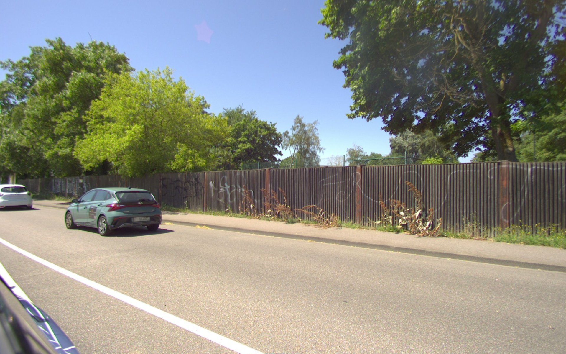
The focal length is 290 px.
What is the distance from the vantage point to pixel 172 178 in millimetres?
16399

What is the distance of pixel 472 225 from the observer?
26.3ft

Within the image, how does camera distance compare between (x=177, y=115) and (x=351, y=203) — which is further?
(x=177, y=115)

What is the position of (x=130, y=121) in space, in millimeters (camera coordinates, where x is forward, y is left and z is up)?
(15691, 7918, 2822)

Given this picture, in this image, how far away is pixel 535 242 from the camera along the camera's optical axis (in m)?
7.06

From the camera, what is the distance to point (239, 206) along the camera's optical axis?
1325cm

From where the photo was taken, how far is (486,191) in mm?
8032

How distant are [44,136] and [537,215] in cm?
2805

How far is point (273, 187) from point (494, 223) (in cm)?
742

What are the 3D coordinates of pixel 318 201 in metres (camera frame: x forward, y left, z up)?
(10.96, -1.47, -0.92)

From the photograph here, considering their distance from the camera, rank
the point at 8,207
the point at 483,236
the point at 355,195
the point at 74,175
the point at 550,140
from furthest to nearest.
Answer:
the point at 550,140 → the point at 74,175 → the point at 8,207 → the point at 355,195 → the point at 483,236

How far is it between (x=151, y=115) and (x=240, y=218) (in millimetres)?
8661

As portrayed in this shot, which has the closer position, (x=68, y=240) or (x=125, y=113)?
(x=68, y=240)

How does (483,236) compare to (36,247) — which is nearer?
(36,247)

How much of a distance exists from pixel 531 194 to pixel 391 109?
12064mm

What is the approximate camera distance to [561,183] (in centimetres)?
710

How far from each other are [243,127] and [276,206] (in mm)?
56529

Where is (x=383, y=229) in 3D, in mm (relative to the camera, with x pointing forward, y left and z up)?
(9100, -3246, -1592)

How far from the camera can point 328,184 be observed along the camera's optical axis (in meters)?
10.8

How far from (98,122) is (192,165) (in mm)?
8719

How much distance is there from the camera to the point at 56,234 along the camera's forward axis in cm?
901

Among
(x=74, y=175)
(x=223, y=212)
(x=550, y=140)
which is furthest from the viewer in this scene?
(x=550, y=140)

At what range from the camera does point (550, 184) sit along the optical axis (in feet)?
23.6
